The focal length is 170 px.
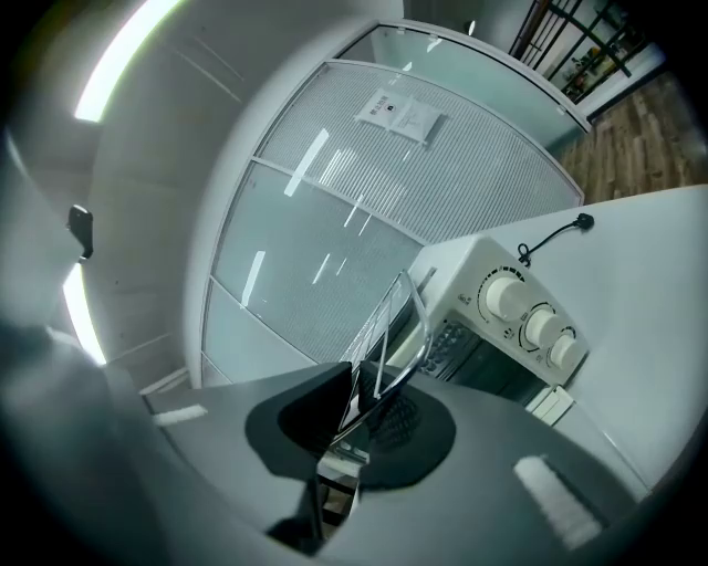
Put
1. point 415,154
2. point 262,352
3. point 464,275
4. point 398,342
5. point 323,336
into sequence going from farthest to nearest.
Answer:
1. point 262,352
2. point 323,336
3. point 415,154
4. point 398,342
5. point 464,275

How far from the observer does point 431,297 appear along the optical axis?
0.484 ft

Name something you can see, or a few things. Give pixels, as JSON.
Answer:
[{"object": "rack wire", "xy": [404, 322]}]

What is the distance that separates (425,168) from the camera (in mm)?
784

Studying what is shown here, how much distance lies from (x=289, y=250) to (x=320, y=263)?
0.826 ft

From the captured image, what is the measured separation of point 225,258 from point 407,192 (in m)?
1.538

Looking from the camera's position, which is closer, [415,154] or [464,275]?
[464,275]

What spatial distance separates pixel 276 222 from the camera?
1.068 m

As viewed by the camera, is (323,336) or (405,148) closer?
(405,148)

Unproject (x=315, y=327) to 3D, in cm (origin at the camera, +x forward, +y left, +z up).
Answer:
(111.2, 28.6, -32.7)

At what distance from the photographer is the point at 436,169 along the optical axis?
2.526ft

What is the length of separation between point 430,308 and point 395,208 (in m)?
0.848

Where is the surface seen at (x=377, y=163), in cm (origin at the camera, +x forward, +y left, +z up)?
(84.2, -11.9, 68.0)

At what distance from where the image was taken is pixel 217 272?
4.283 feet

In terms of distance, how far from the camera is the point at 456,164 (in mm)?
736

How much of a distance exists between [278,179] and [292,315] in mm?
987

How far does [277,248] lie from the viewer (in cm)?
109.3

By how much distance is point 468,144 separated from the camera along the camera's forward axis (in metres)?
0.692
